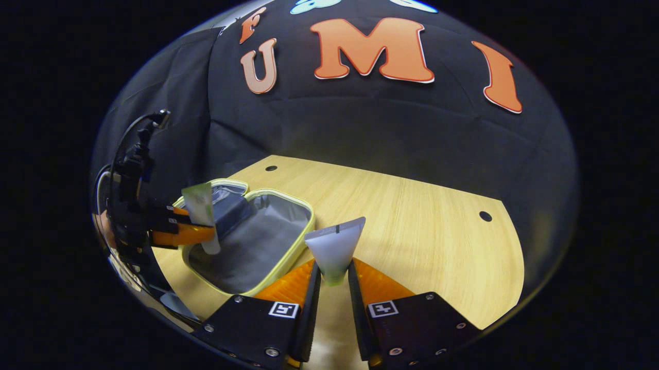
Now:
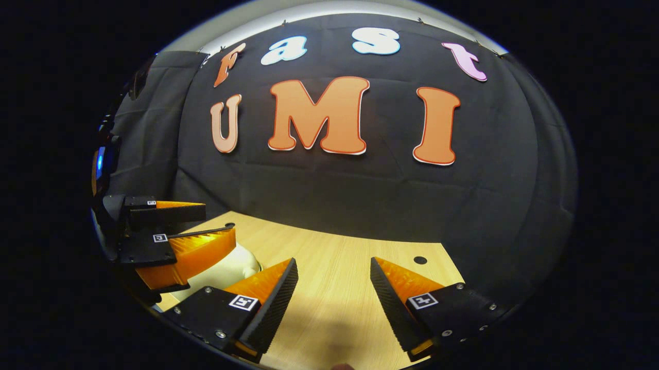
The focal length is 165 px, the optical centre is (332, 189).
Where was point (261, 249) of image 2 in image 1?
[308, 192]
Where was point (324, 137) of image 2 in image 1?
[384, 64]
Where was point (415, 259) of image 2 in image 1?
[480, 214]
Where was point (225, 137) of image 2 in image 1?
[262, 78]
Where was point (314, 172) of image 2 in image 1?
[374, 101]
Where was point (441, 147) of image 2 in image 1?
[509, 94]
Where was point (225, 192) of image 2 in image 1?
[265, 135]
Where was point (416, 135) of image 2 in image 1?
[484, 76]
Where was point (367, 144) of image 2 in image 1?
[435, 74]
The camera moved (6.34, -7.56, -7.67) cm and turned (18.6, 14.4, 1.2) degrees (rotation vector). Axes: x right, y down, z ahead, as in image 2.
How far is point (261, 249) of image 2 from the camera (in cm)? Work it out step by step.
Match in image 1: (308, 192)
Lens distortion: too large to triangulate
Depth by eye ≈ 51.8 cm
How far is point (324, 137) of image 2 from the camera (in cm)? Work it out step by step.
Match in image 1: (384, 64)
Lens distortion: too large to triangulate
Depth by eye ≈ 51.2 cm
